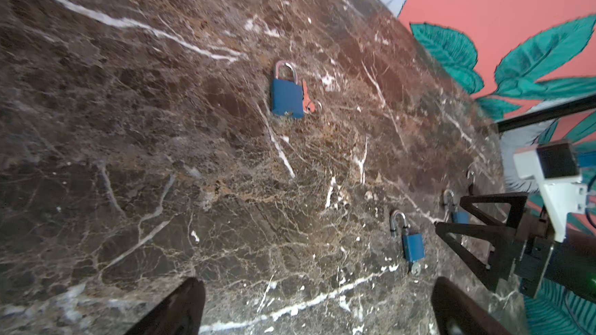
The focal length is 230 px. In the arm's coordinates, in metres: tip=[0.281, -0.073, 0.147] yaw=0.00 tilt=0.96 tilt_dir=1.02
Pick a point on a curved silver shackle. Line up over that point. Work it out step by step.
Curved silver shackle: pixel (281, 62)
Where the gripper would land: (219, 263)
Gap right in the image ≈ 0.041 m
Gap up in the image ≈ 0.199 m
Image right, in the arm's axes = (cos(yaw), sin(yaw)) = (cos(0.00), sin(0.00)) = (1.000, 0.000)
Image up, in the arm's axes = (-sin(yaw), cos(yaw)) = (0.000, 1.000)
Move = gap right × image right + gap up × image up = 0.041 × (1.000, 0.000) + 0.199 × (0.000, 1.000) = (0.041, 0.199) m
Goal = tip + move = (0.281, -0.073) + (0.041, 0.199) = (0.322, 0.126) m
Distance to move = √(0.041² + 0.199²) = 0.203 m
Already lined up (within 0.02 m)? 0.203 ≥ 0.02, so no
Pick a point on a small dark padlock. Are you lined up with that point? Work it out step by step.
Small dark padlock: pixel (286, 91)
Where the gripper would land: (219, 263)
Gap right in the image ≈ 0.047 m
Gap up in the image ≈ 0.166 m
Image right, in the arm's axes = (cos(yaw), sin(yaw)) = (cos(0.00), sin(0.00)) = (1.000, 0.000)
Image up, in the arm's axes = (-sin(yaw), cos(yaw)) = (0.000, 1.000)
Move = gap right × image right + gap up × image up = 0.047 × (1.000, 0.000) + 0.166 × (0.000, 1.000) = (0.047, 0.166) m
Goal = tip + move = (0.281, -0.073) + (0.047, 0.166) = (0.328, 0.093) m
Distance to move = √(0.047² + 0.166²) = 0.173 m
Lined up (within 0.02 m)? 0.173 ≥ 0.02, so no
